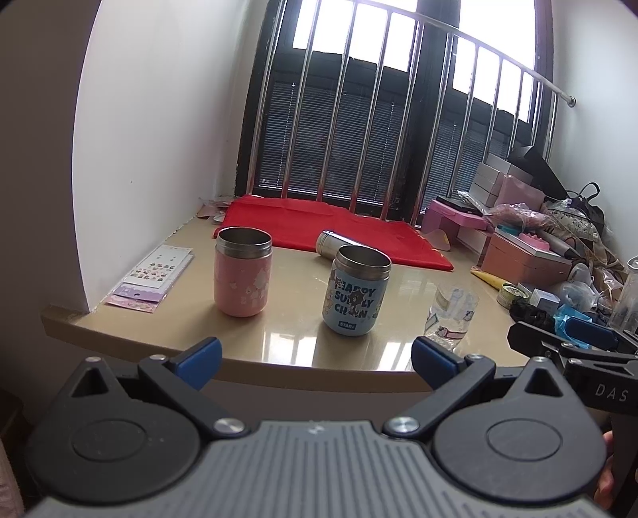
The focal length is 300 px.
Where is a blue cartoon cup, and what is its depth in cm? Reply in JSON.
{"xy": [356, 290], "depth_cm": 38.5}
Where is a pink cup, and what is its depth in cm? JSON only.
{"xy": [242, 272], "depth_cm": 38.5}
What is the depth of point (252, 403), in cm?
35.9
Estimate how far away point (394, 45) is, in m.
0.917
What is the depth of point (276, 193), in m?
1.130
